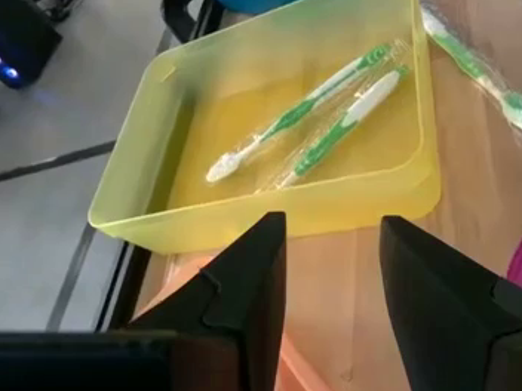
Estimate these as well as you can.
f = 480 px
Laterally, the loose green toothbrush @ 487,83 lies away from the gripper tips by 12 cm to the right.
Only counting the approach direction, the loose green toothbrush @ 487,83 is forward of the fingertip plane by 23 cm.
